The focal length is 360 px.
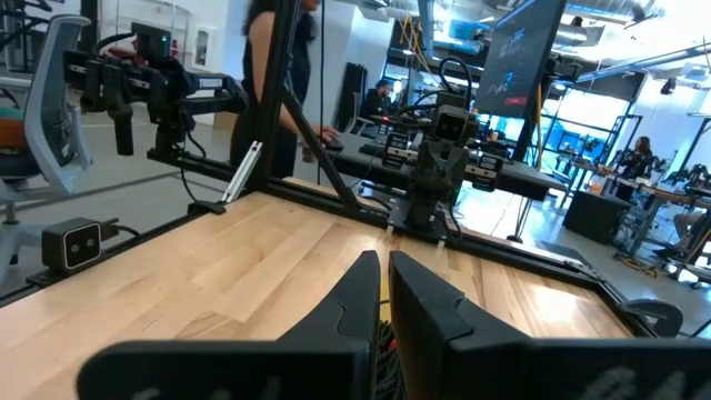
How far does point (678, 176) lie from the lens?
4310mm

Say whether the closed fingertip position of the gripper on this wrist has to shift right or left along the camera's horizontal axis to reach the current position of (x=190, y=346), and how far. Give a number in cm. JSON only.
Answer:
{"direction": "left", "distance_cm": 2.7}

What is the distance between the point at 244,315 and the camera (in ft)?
1.306

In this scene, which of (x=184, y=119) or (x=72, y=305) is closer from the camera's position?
(x=72, y=305)

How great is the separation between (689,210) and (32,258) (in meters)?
5.754

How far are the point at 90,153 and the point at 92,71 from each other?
122.7 cm

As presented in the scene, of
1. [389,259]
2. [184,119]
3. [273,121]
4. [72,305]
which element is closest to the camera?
[389,259]

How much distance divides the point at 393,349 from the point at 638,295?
149.96 inches

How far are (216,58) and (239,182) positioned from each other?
211.88 inches

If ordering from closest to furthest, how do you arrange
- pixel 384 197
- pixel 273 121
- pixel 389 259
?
pixel 389 259
pixel 273 121
pixel 384 197

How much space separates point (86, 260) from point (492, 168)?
0.548 metres

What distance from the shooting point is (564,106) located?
16.605ft

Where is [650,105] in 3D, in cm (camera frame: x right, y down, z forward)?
(393.7, -129.3, 477.6)

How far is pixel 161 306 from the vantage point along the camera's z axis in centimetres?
37.8

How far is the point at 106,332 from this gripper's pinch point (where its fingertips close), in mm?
336

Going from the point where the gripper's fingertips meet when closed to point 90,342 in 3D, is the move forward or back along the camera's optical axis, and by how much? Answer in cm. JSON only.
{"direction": "forward", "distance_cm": 20.4}

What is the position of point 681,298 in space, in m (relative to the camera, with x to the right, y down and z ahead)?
(3.050, 0.888, 3.353)

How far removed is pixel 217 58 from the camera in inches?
210.78

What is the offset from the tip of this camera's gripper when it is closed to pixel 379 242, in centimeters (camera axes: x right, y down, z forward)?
(3.9, 5.7, 57.9)

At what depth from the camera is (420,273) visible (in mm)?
88

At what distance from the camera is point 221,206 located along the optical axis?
658 millimetres

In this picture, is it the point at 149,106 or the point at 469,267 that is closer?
the point at 469,267

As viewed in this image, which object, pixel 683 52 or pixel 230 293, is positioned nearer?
pixel 230 293

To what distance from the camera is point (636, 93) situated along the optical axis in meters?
4.830

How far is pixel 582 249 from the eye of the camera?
414.5cm

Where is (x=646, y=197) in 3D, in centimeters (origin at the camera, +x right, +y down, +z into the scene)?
(359.9, -6.6, 443.2)

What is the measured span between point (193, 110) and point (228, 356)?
2.989 feet
